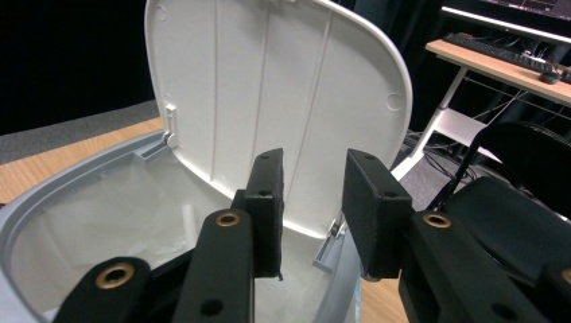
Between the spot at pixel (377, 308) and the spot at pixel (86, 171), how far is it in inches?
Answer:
15.7 inches or so.
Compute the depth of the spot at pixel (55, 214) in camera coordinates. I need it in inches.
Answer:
7.2 inches, roughly.
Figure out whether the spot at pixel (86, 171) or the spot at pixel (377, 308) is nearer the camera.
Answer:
The spot at pixel (86, 171) is closer to the camera.
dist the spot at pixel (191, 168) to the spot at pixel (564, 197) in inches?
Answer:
~31.3 inches
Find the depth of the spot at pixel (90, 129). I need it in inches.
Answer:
It's 56.4 inches away.
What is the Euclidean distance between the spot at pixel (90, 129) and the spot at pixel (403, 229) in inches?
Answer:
Roughly 66.4 inches in a straight line.
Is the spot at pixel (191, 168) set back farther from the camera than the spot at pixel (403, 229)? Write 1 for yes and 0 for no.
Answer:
1
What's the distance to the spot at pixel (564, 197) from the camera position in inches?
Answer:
Looks like 24.9 inches.
